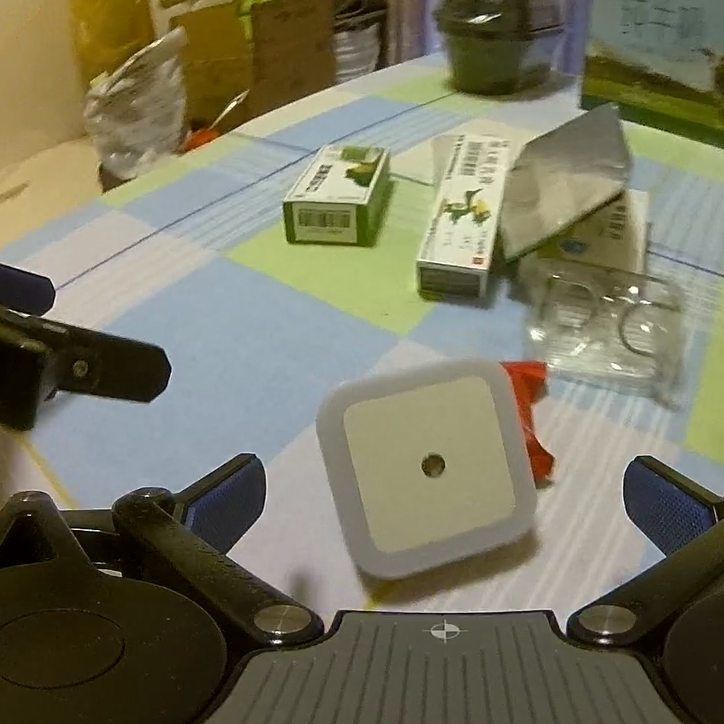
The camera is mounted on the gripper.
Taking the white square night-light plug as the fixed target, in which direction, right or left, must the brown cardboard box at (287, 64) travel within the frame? right
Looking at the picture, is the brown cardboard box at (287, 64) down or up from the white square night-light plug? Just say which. up
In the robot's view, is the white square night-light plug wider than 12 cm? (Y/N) N
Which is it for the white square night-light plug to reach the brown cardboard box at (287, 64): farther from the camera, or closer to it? farther
